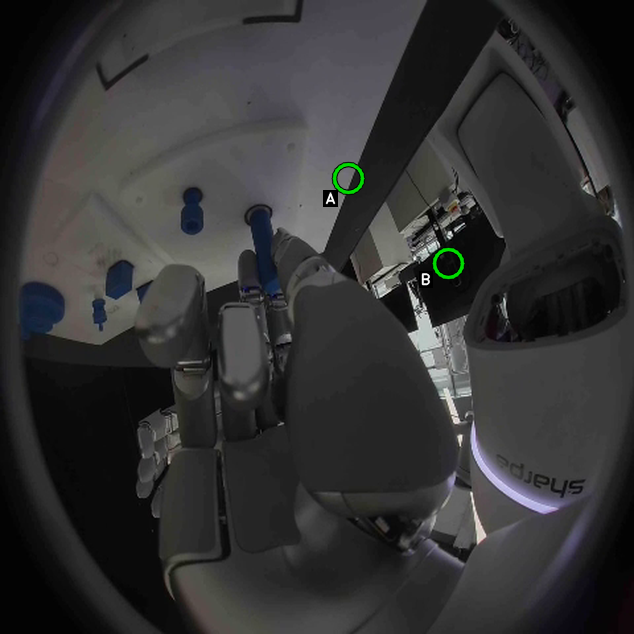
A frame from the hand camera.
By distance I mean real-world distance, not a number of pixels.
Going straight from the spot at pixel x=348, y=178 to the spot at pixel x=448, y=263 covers 986 millimetres.
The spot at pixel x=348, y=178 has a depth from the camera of 133 millimetres.
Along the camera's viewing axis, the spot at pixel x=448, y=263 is 796 millimetres out.
